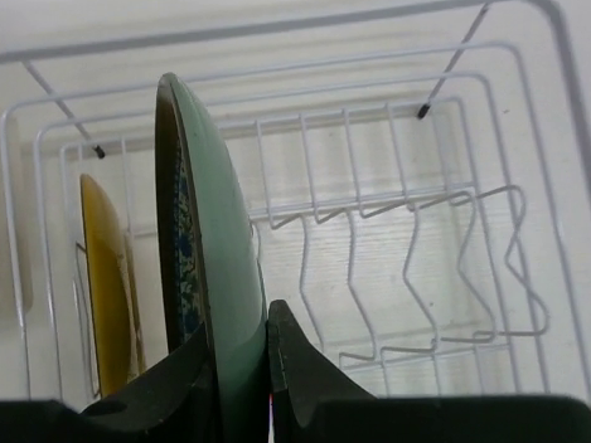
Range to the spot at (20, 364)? 319 mm
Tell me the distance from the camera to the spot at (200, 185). 113 mm
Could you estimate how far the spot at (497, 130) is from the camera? 368 mm
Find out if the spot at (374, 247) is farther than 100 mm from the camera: Yes
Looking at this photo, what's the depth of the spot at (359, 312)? 342 mm
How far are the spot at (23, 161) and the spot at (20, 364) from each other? 140 mm
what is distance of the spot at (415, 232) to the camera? 351 mm
